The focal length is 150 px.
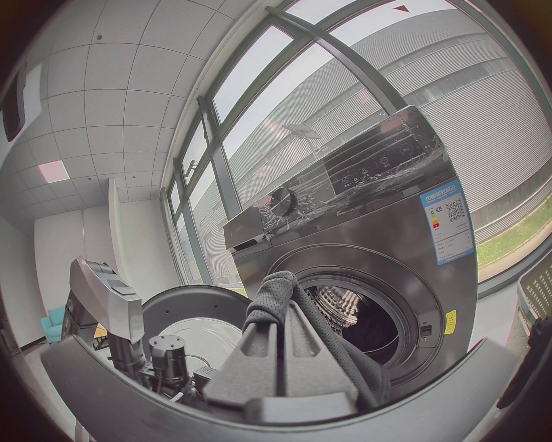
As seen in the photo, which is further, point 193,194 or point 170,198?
point 170,198

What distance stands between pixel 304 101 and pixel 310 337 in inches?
49.22

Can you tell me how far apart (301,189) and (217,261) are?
2.074 meters

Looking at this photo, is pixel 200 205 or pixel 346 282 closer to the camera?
pixel 346 282

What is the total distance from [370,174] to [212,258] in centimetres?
234.1

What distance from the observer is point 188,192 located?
7.961ft

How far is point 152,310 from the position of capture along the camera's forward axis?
27.3cm

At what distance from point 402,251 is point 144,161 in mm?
3602

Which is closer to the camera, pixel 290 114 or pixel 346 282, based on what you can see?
pixel 346 282

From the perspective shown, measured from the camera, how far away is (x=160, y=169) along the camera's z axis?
263.6 centimetres

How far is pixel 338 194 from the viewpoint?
0.233 m

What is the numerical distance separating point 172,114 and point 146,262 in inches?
122.21

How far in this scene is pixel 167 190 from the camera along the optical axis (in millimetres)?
3346

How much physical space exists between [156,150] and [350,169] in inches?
128.39

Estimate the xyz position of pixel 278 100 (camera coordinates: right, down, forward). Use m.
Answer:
(0.018, -0.989, 1.029)

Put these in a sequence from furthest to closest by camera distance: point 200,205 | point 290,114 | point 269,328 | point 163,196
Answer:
point 163,196 > point 200,205 > point 290,114 > point 269,328

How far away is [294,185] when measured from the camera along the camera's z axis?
29.8 centimetres

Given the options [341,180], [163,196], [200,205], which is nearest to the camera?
[341,180]

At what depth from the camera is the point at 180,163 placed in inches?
103.15

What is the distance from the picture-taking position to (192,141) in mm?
2135

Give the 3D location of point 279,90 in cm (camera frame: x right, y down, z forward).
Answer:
(2.1, -109.3, 101.1)

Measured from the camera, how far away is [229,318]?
34.8cm

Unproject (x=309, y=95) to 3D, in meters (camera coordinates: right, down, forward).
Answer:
(0.236, -0.887, 0.856)
